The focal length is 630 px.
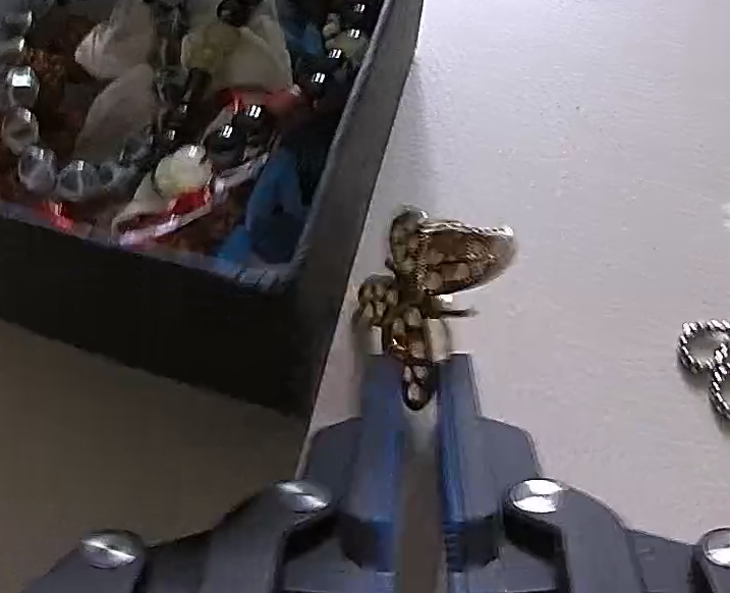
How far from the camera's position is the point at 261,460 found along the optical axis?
119 millimetres

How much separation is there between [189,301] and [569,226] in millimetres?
96

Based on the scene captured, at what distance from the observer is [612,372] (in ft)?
0.421

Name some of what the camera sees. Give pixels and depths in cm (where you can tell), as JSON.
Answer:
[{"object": "black box", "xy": [370, 114]}, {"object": "gold butterfly brooch", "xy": [436, 272], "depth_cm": 12.5}]

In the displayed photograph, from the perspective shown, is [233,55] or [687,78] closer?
[233,55]

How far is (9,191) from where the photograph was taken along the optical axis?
4.56 inches

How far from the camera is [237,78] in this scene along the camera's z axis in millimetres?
130

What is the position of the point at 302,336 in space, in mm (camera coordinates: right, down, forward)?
(-9, 6, 91)

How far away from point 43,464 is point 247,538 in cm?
6.7

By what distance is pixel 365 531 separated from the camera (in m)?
0.077

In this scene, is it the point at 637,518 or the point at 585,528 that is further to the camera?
the point at 637,518

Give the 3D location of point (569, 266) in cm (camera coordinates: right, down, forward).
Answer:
(4.7, -0.6, 14.0)

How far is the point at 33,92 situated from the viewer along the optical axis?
11.5 centimetres

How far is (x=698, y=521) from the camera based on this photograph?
0.371ft

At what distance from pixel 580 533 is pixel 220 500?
0.230 feet

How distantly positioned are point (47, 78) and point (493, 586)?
0.130 m

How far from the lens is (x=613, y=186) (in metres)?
0.150

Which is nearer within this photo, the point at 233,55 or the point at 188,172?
the point at 188,172
